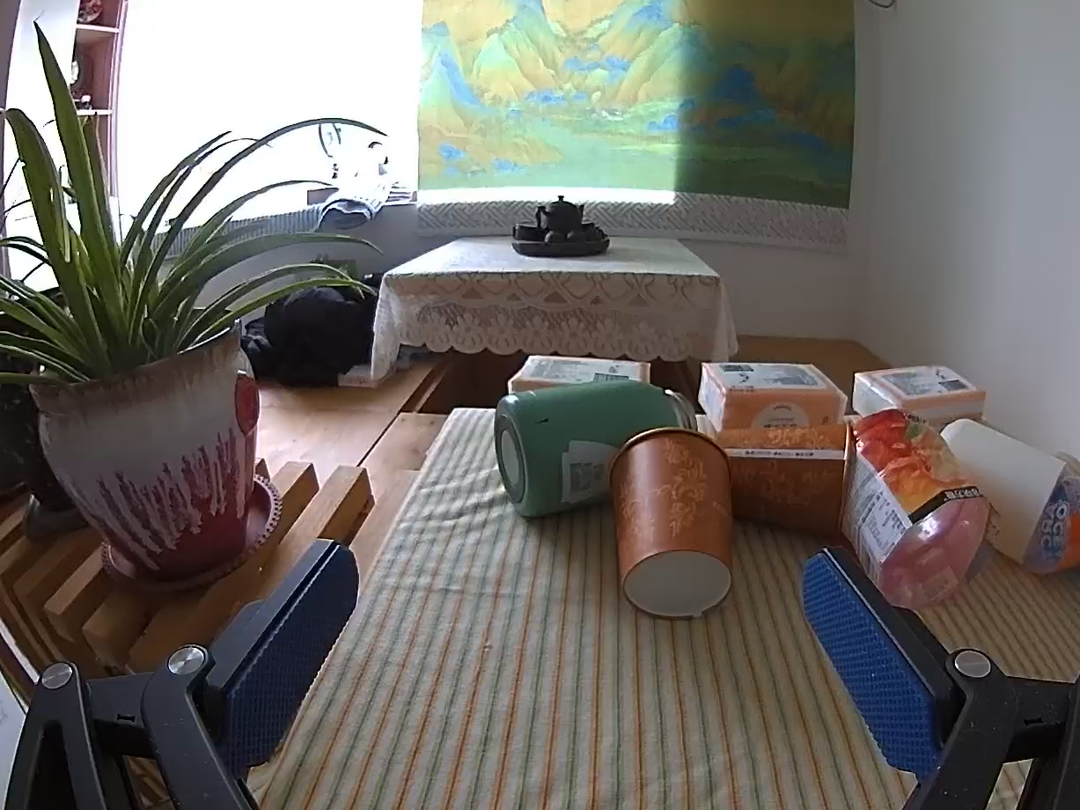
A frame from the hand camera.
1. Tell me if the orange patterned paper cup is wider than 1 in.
Yep.
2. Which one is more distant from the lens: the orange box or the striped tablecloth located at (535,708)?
The orange box.
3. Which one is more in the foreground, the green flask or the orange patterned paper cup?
The orange patterned paper cup.
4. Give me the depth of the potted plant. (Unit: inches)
8.8 in.
